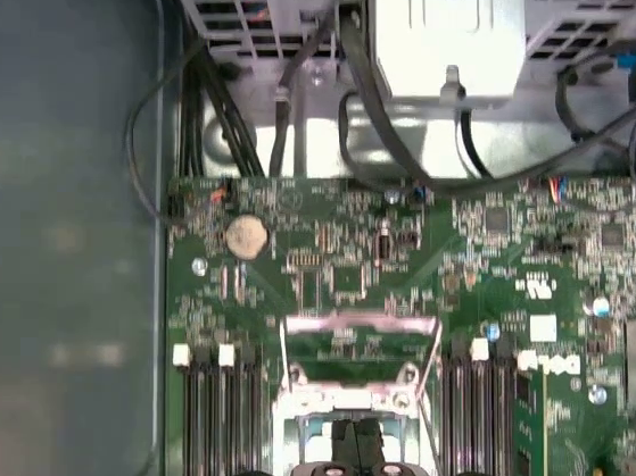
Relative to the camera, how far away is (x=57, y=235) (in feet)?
0.458

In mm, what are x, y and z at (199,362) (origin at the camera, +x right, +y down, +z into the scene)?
(-54, 57, 204)

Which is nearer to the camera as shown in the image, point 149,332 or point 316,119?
point 149,332

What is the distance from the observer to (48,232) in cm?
13.5

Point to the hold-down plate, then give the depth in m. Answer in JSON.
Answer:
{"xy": [361, 335], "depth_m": 0.220}

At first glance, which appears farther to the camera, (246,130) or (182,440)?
(246,130)

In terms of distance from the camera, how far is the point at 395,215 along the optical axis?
0.224 metres

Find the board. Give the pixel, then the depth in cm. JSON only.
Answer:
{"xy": [341, 259], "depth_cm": 22.3}

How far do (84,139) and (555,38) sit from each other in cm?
20.9

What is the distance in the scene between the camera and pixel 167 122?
231 mm

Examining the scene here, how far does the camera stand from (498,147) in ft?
0.784

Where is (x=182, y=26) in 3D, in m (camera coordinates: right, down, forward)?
(-0.067, -0.105, 0.227)

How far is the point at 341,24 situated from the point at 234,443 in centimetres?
19.1

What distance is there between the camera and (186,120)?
0.244m

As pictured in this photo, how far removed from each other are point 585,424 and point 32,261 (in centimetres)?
24.5

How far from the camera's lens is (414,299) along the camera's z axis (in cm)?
22.1

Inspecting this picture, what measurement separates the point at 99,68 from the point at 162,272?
95 mm

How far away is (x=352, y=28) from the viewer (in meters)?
0.162

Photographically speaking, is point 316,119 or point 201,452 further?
point 316,119
